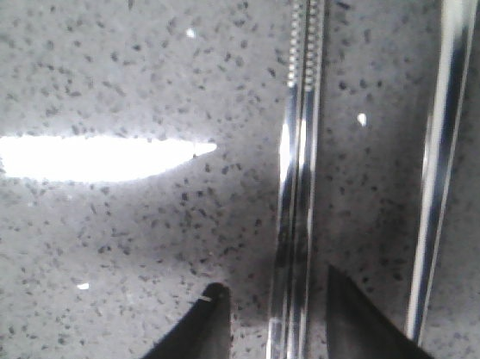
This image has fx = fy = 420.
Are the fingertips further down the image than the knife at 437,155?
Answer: yes
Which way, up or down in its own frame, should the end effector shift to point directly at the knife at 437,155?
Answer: up
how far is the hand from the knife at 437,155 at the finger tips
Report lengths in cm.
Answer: 6.1 centimeters
